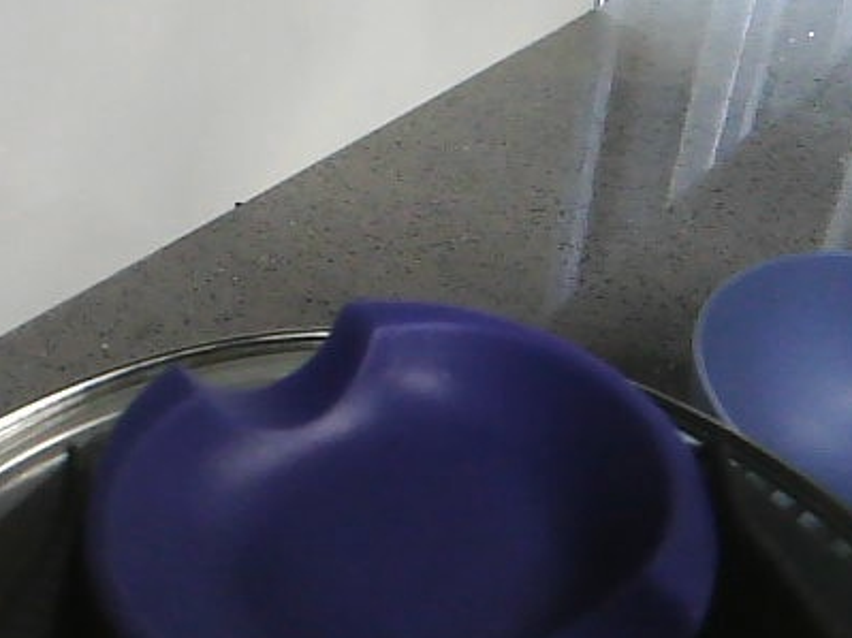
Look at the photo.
Q: Determine the displacement, expressed in the gripper frame, that brings the fingertips to the bowl at (430,547). No need to be exact. Use a full sentence.
A: To land the fingertips on the bowl at (430,547), translate the gripper 3mm to the right, 1mm down and 5mm back.
